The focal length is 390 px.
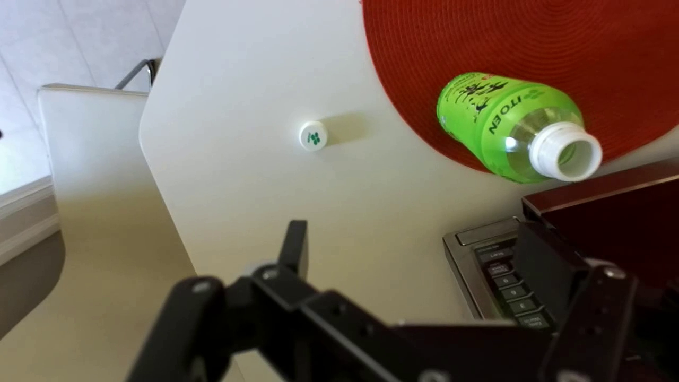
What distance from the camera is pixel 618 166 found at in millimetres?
422

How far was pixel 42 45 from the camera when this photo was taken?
1108 mm

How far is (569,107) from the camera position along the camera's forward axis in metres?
0.236

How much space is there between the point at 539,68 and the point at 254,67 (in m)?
0.284

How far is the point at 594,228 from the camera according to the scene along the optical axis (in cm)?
35.7

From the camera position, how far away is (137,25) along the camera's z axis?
1.084 metres

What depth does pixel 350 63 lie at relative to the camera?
0.390 m

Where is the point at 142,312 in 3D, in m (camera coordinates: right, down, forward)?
(-0.407, 0.248, 0.802)

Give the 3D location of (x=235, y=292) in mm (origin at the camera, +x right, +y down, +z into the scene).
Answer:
(-31, 29, 114)

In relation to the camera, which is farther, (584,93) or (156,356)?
(584,93)

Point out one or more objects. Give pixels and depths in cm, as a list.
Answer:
- white cap (313, 135): 40.4 cm

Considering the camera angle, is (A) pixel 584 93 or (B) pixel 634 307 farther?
(A) pixel 584 93

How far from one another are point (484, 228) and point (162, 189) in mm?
360

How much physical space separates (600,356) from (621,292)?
41 mm

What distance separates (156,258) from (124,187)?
0.494ft

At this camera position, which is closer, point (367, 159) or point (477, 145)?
point (477, 145)

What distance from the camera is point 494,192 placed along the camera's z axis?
0.432 meters

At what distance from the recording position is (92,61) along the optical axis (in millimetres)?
1122
